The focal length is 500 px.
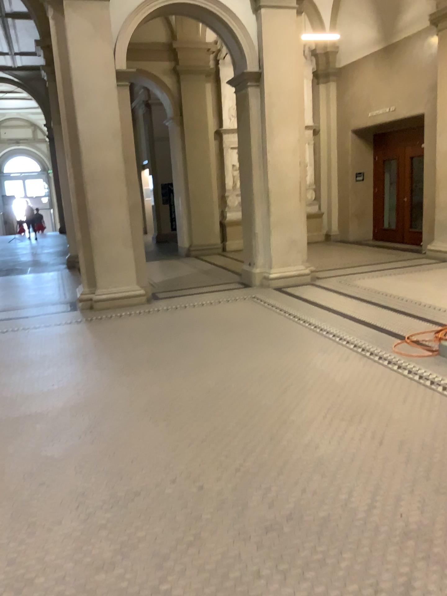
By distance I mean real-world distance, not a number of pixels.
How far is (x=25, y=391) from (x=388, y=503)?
2901mm

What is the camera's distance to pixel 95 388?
157 inches

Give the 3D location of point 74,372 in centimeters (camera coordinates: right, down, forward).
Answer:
(-130, 71, 438)

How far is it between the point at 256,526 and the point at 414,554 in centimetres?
68

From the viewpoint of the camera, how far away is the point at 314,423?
323cm

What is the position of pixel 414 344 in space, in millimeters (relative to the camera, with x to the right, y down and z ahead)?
(1760, 487, 4559)

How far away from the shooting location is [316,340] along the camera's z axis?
491 centimetres

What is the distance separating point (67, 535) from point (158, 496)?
472 millimetres

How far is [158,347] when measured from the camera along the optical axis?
498 cm

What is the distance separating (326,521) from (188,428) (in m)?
1.22

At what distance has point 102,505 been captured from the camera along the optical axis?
2.48 meters

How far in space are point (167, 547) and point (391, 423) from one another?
1.67 meters

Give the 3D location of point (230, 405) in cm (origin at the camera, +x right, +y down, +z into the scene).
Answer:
(6, 82, 358)

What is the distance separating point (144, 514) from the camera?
2398 millimetres

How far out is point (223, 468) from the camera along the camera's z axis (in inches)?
109

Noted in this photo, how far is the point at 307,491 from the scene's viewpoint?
98.8 inches

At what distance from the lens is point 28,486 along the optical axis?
268 cm
